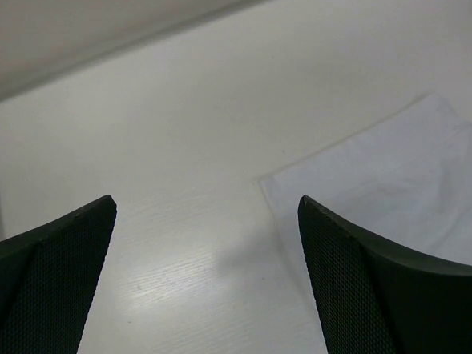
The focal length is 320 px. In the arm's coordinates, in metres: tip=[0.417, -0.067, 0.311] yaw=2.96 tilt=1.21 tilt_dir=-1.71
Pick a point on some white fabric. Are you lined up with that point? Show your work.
White fabric: pixel (397, 179)
Where the gripper would land if lowered straight down: (234, 247)
Error right in the picture ≈ 0.224 m
Error up in the picture ≈ 0.089 m
Picture right, in the arm's axes = (cos(yaw), sin(yaw)) = (cos(2.96), sin(2.96)) = (-0.984, 0.181)
Picture up, in the arm's axes = (-sin(yaw), cos(yaw)) = (-0.181, -0.984)
Move = error right * picture right + error up * picture up = 0.224 * (-0.984, 0.181) + 0.089 * (-0.181, -0.984) = (-0.237, -0.047) m
New position = tip + move = (0.417, -0.067) + (-0.237, -0.047) = (0.180, -0.114) m
Length of the move = sqrt((-0.237)^2 + (-0.047)^2) = 0.242 m
Lined up (within 0.02 m)? 0.242 >= 0.02, so no
